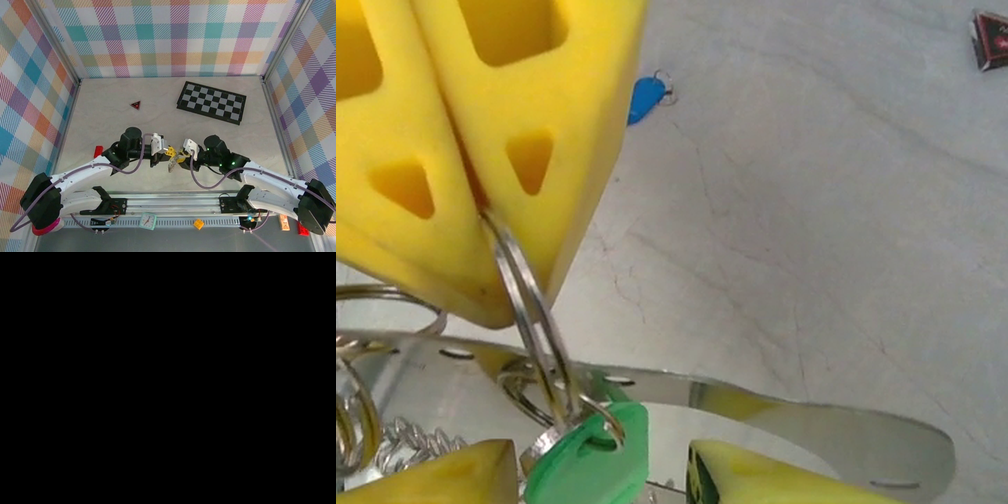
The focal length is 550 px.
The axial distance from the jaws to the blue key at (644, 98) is 0.317 m.
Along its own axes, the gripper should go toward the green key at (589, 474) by 0.002 m left and 0.006 m down.
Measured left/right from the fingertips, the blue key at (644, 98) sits 0.032 m right.
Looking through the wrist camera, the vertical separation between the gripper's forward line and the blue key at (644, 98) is 0.009 m up.
